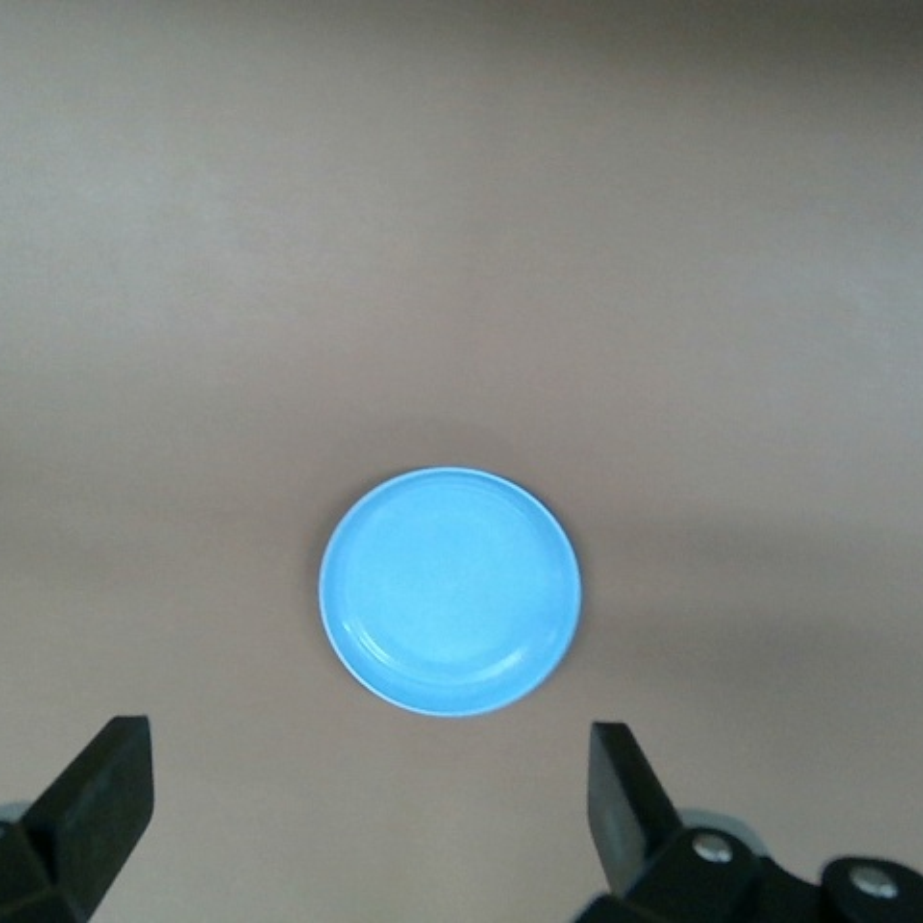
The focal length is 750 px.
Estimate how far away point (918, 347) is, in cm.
54.6
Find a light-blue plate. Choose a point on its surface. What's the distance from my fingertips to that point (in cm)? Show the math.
Where the fingertips would meet: pixel (376, 735), depth ≈ 16.4 cm
Light-blue plate: pixel (449, 577), depth ≈ 58.4 cm
Ahead = object depth - fingertip depth = 58.4 - 16.4 = 42.0 cm
Right of the fingertips ≈ 2.9 cm
Down from the fingertips ≈ 2.9 cm
Distance = √(ahead² + right² + down²) = √(42.0² + 2.9² + 2.9²) = 42.2 cm
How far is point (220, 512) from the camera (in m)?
0.593
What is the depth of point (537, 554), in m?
0.576
